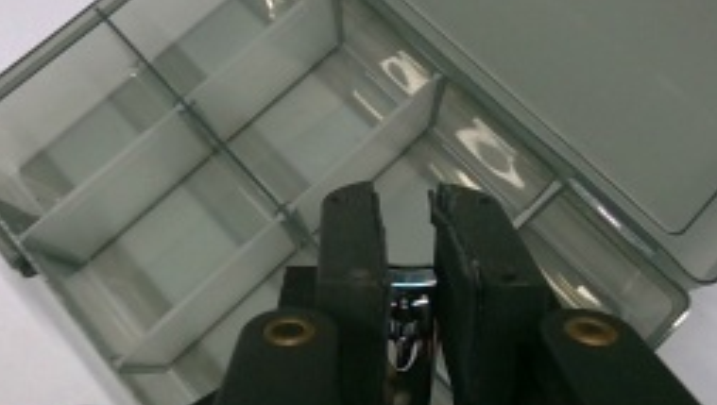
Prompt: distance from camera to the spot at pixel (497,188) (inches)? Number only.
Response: 8.6

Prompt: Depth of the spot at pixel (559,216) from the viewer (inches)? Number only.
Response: 8.4

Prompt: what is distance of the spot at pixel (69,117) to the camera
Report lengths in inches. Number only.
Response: 8.9

